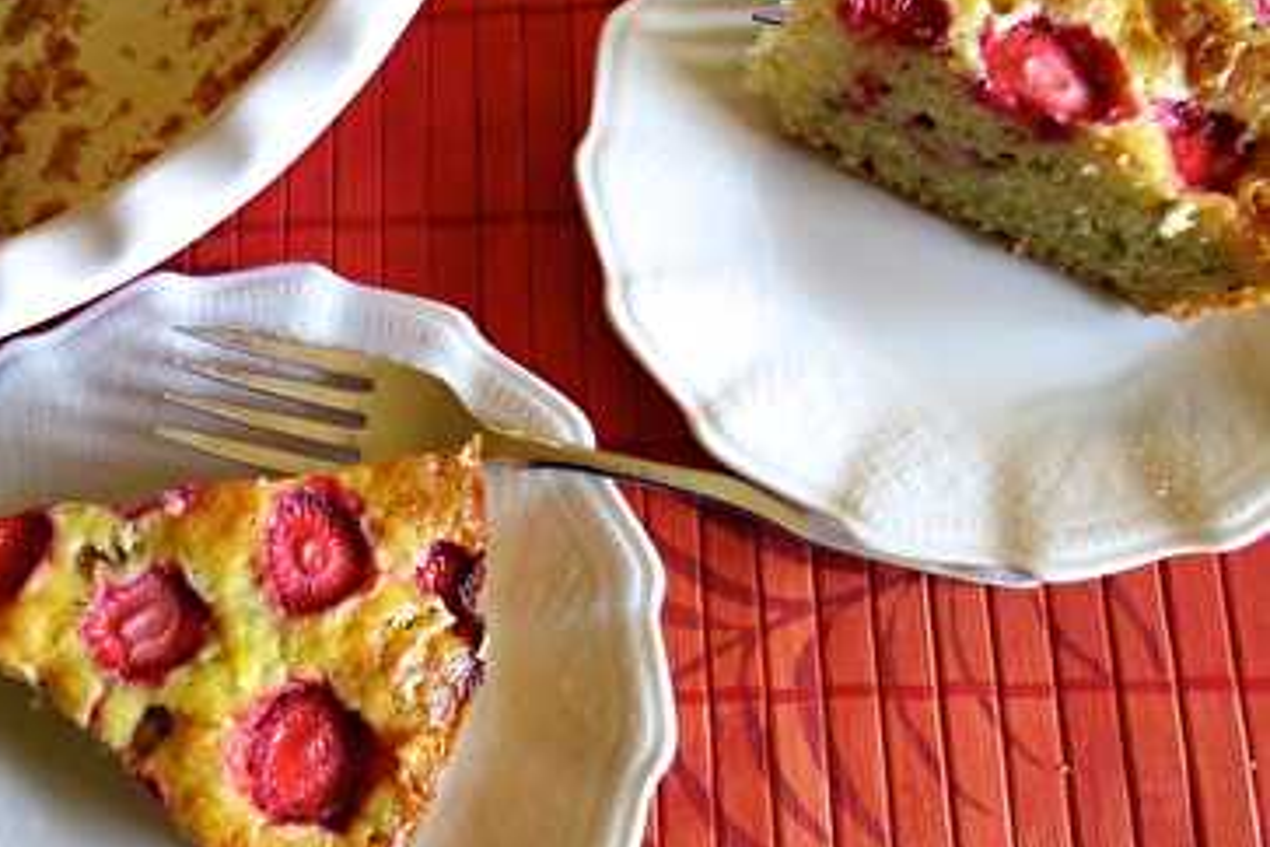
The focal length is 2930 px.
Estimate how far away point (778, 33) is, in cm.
58.2
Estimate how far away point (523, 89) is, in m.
0.606
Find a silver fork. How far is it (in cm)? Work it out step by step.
Location: (435, 421)
Endpoints: (169, 393), (1037, 582)
Size in pixels = sqrt((1037 - 169)^2 + (582 - 393)^2) = 888 px
True size ≈ 17.3 cm
Distance = focal length * true size / size in pixels = 2930 * 17.3 / 888 = 57.1 cm
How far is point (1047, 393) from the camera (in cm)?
57.1
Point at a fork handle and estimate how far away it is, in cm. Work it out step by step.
Location: (722, 491)
Endpoints: (484, 435), (1037, 582)
Size in pixels = sqrt((1037 - 484)^2 + (582 - 435)^2) = 572 px
True size ≈ 10.9 cm
Distance = focal length * true size / size in pixels = 2930 * 10.9 / 572 = 55.8 cm
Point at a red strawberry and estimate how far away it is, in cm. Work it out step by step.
Location: (1054, 75)
Endpoints: (984, 61), (1131, 96)
Size in pixels = sqrt((1131 - 984)^2 + (96 - 61)^2) = 151 px
True size ≈ 2.9 cm
Distance = focal length * true size / size in pixels = 2930 * 2.9 / 151 = 56.3 cm
